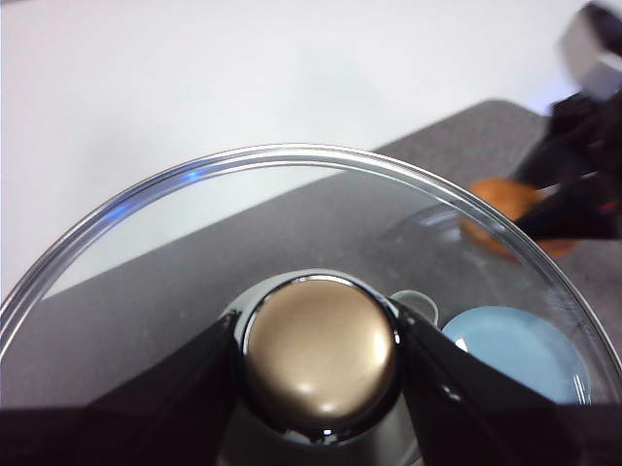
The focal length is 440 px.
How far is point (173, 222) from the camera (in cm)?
87.1
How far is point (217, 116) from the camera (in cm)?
80.6
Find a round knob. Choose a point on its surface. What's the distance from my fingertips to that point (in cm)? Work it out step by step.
Where the fingertips would meet: at (317, 322), depth ≈ 13.3 cm
Round knob: at (321, 349), depth ≈ 10.2 cm
Ahead = object depth - fingertip depth = 10.2 - 13.3 = -3.1 cm
Right of the fingertips ≈ 0.1 cm
Down from the fingertips ≈ 0.0 cm
Distance = √(ahead² + right² + down²) = √((-3.1)² + 0.1² + 0.0²) = 3.1 cm
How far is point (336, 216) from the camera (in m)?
0.90
